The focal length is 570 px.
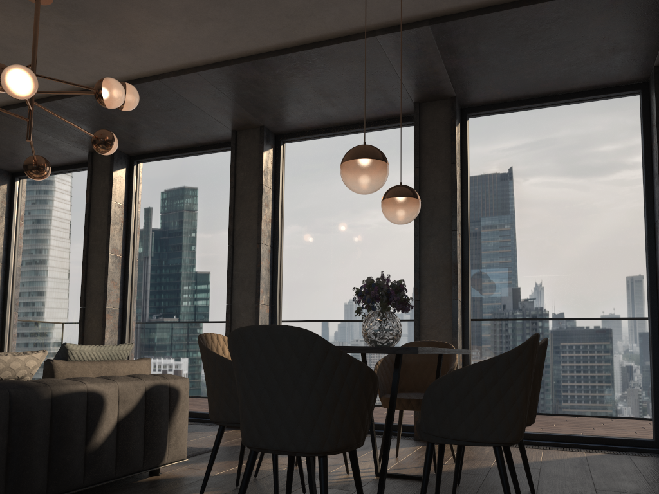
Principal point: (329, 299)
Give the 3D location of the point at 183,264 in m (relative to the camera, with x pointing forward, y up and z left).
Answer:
(6.29, 0.39, 1.61)

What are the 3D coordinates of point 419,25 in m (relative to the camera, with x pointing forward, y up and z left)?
(3.96, 1.91, -0.63)

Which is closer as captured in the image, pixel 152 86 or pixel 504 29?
pixel 504 29

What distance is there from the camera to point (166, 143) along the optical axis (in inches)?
247

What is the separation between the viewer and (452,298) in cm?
486

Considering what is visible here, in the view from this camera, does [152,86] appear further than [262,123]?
No

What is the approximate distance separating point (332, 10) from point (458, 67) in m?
1.20

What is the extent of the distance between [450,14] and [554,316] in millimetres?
2541

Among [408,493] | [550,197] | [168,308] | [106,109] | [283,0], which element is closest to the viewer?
[408,493]

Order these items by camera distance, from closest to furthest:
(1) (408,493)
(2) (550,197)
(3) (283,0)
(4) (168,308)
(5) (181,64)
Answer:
1. (1) (408,493)
2. (3) (283,0)
3. (5) (181,64)
4. (2) (550,197)
5. (4) (168,308)

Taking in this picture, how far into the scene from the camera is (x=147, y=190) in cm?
657

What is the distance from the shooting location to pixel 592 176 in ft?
15.8

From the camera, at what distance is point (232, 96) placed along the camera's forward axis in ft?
16.6

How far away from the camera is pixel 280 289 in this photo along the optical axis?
582cm

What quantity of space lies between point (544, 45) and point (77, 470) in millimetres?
4128

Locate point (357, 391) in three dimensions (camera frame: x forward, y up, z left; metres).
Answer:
(2.04, -0.33, -0.10)

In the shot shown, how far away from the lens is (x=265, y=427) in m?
2.00

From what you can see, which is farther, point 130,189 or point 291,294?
point 130,189

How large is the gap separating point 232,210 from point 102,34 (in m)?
2.02

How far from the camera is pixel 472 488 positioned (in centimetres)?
315

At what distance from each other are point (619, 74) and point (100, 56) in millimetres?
4163

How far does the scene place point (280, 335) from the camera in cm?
194

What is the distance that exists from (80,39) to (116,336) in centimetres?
323
